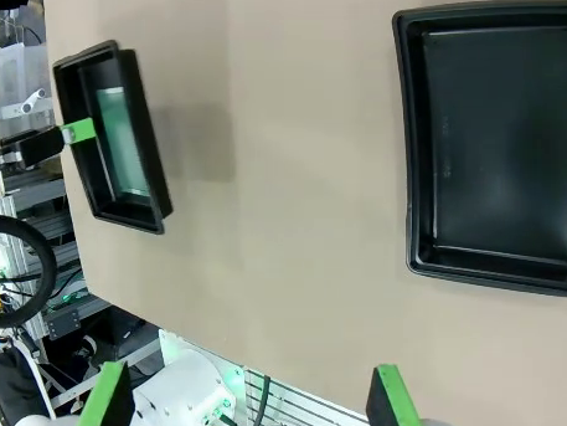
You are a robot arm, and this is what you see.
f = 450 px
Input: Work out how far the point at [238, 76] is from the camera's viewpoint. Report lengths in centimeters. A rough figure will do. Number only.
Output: 41
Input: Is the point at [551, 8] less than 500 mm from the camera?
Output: yes
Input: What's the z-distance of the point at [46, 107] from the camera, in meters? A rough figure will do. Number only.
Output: 1.47
